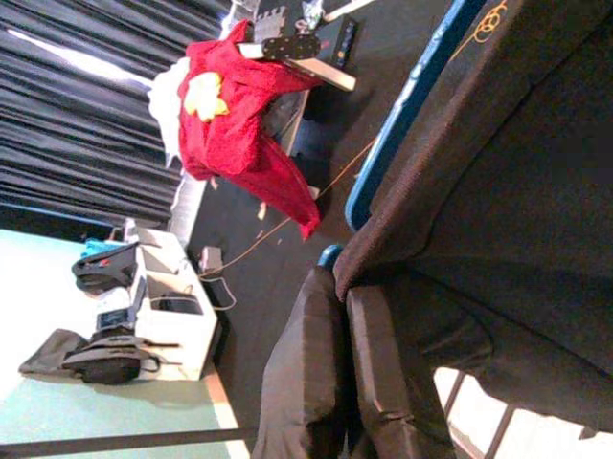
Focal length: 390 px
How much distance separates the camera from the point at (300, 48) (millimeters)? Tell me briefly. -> The point at (300, 48) is at a depth of 1109 millimeters.
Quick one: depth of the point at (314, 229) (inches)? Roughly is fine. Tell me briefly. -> From where the picture was taken, the point at (314, 229) is about 58 inches away.
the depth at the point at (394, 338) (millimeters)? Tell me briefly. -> The range from the camera to the point at (394, 338) is 69 millimeters.
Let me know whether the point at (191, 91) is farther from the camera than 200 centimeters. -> no
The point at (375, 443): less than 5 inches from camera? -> yes
